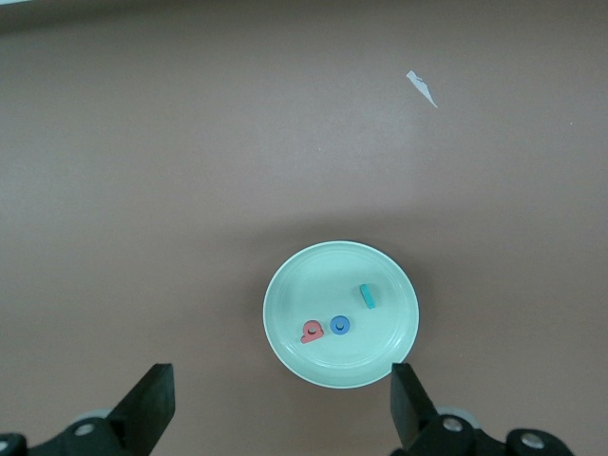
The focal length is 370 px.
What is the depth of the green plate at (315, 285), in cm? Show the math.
Real size ~ 19.7 cm
Opposite edges: (263, 314), (418, 314)
Size in pixels = 418 - 263 = 155 px
Depth = focal length * real size / size in pixels = 370 * 19.7 / 155 = 47.0 cm
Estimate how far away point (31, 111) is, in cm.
48.6
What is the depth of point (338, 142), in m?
0.461
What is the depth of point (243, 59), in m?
0.454
